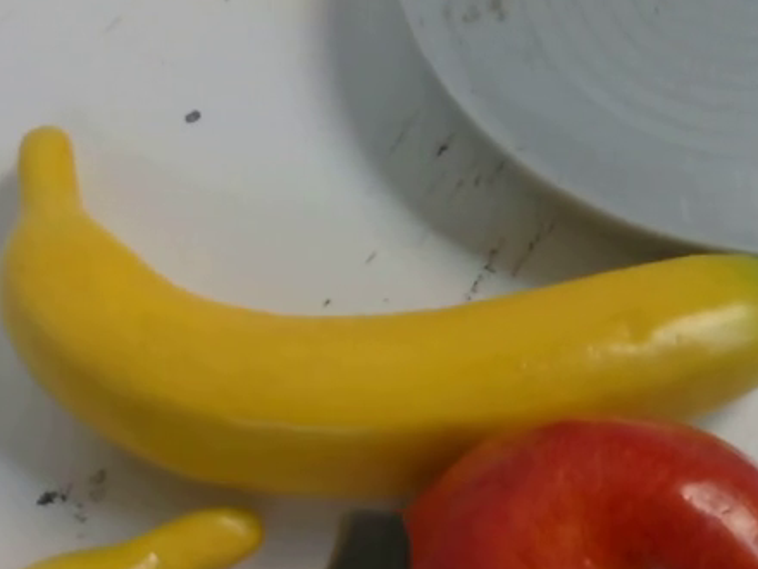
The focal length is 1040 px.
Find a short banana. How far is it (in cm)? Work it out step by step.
Pixel: (221, 392)
Endpoints: (0, 280), (706, 411)
Span in pixels = sqrt((706 - 0)^2 + (411 - 280)^2) = 718 px
Actual span ≈ 14.9 cm
Depth = focal length * actual span / span in pixels = 1040 * 14.9 / 718 = 21.6 cm
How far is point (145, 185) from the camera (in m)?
0.264
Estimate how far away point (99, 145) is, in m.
0.269
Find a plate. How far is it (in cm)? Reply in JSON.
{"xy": [688, 88], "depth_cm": 26.1}
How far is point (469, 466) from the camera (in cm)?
17.8
